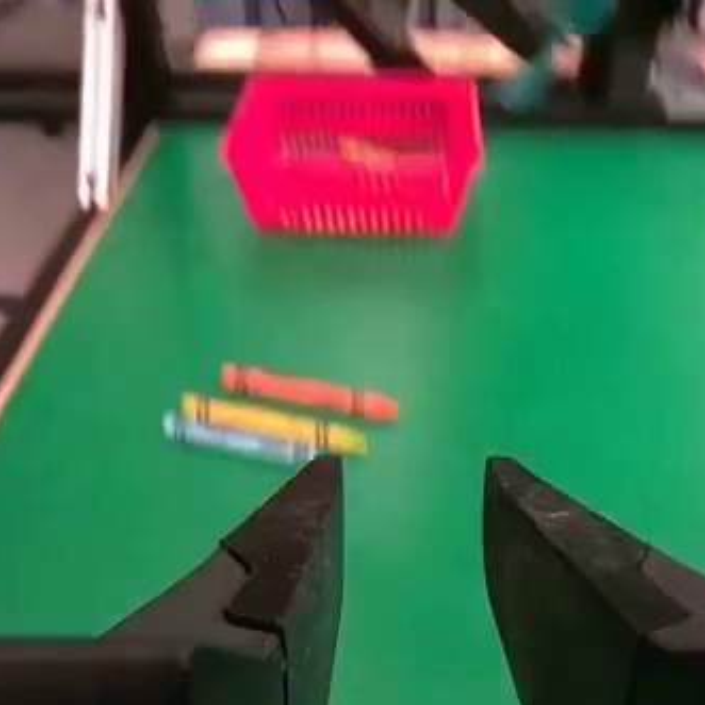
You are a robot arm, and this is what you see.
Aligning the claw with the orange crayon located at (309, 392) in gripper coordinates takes 0.035 meters to the left and 0.074 meters down.
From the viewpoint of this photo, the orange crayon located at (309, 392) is 0.347 meters away.
